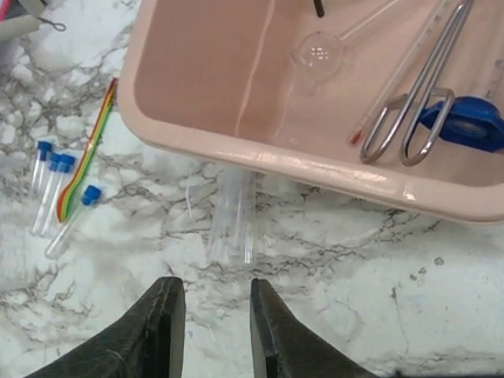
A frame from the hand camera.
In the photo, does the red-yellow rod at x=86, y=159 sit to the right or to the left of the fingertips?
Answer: left
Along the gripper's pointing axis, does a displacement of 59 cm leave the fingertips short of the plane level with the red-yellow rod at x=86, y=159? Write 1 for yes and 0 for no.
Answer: 0
